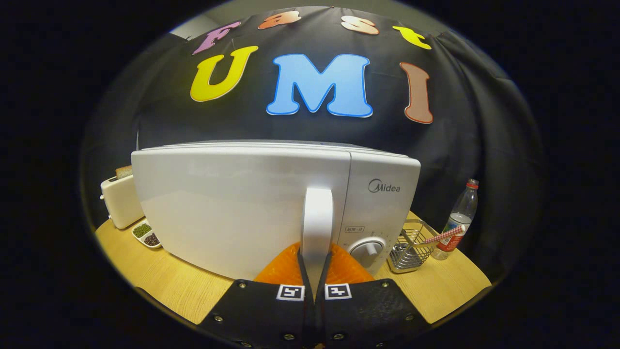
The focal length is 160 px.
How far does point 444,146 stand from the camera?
16.76 inches

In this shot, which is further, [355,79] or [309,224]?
[355,79]

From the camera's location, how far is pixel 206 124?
44.1cm

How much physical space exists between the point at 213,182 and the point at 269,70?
0.524 m

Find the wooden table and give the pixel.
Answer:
[165,281]

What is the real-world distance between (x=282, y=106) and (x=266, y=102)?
0.195 ft

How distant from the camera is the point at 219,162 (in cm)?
11.2

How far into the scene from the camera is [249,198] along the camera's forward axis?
0.122 metres

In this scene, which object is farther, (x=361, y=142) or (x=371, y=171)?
(x=361, y=142)

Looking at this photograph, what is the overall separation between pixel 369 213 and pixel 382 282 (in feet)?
0.241

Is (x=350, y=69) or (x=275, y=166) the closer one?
(x=275, y=166)

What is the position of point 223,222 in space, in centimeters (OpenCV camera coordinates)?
(-8.7, 4.6, 12.9)

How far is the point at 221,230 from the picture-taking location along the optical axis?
5.22 inches

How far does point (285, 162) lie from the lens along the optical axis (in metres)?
0.114

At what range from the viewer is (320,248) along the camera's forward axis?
10.5 centimetres

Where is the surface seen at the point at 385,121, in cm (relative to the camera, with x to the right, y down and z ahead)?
(22.5, -21.7, 43.7)

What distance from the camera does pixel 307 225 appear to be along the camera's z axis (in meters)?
0.102

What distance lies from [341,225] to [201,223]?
14.3 cm
